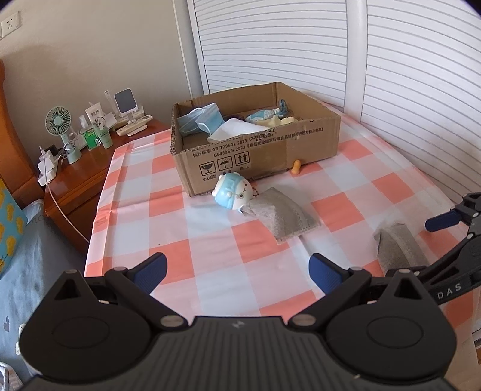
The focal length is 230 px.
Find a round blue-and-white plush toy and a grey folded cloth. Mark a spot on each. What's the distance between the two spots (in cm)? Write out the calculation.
Round blue-and-white plush toy: pixel (233, 192), depth ≈ 26.9 cm
Grey folded cloth: pixel (284, 217), depth ≈ 24.2 cm
Difference in the image plane ≈ 6.3 cm
Depth difference = 26.9 - 24.2 = 2.7 cm
Straight-line distance = √(difference in the image plane² + depth difference²) = √(6.3² + 2.7²) = 6.9 cm
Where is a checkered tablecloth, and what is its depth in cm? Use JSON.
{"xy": [186, 238], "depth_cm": 27.4}
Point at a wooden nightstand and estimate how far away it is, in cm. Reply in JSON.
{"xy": [87, 168], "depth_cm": 56.4}
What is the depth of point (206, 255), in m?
0.253
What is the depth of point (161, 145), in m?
0.459
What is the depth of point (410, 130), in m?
0.374
